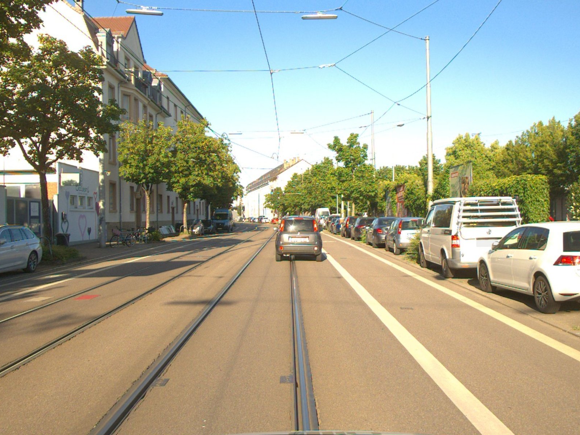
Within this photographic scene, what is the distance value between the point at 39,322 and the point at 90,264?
13531 millimetres

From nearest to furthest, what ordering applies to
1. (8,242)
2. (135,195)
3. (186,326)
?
(186,326)
(8,242)
(135,195)

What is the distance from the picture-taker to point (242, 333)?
773cm

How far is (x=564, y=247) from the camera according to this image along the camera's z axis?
949cm

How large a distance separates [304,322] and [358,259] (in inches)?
515

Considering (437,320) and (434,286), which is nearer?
(437,320)

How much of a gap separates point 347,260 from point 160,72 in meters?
8.89

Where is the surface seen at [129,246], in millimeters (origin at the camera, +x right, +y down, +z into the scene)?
(-9049, 1576, 33310)

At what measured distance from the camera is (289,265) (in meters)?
18.4

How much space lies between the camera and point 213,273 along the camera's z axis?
16.3 meters

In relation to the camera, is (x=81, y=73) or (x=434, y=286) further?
(x=81, y=73)

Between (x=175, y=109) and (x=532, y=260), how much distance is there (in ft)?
187

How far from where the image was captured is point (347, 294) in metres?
11.7

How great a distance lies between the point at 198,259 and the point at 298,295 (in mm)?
10844

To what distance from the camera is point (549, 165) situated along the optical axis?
174 feet

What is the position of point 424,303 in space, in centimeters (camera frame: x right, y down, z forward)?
(245, 150, 1061)

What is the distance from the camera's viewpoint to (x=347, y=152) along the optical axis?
47.2m

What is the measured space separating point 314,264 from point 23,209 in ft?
51.0

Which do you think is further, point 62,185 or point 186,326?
point 62,185

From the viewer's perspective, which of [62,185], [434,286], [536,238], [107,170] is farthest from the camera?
[107,170]

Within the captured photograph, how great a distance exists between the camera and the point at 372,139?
52603 mm

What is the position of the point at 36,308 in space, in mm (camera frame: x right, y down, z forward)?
(-4464, 1522, 10423)

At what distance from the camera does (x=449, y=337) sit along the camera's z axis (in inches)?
303
